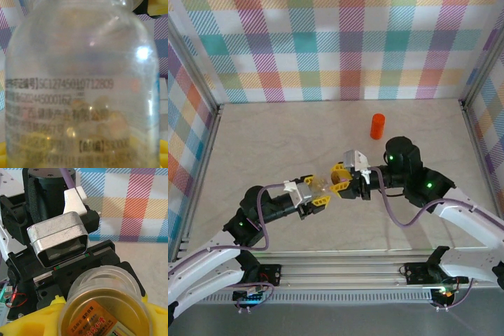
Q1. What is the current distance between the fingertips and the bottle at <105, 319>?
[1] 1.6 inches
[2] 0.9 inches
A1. [2] 0.9 inches

